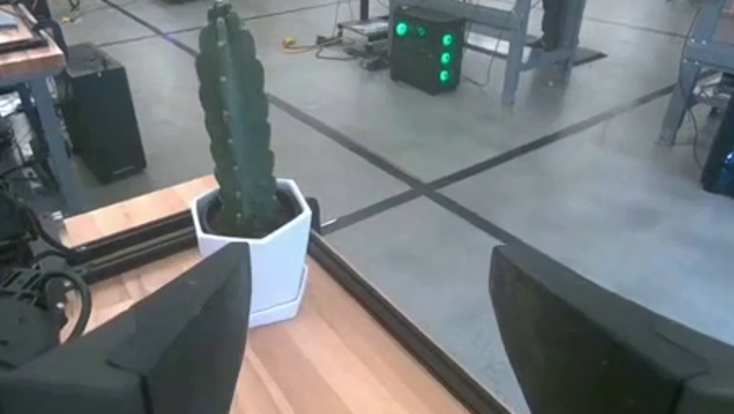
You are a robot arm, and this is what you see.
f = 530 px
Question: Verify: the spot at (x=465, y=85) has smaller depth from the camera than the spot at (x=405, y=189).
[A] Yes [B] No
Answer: [B] No

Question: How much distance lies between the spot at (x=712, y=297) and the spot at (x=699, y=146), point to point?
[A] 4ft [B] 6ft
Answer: [A] 4ft

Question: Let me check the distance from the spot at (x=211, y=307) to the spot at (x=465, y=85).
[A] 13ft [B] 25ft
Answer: [A] 13ft

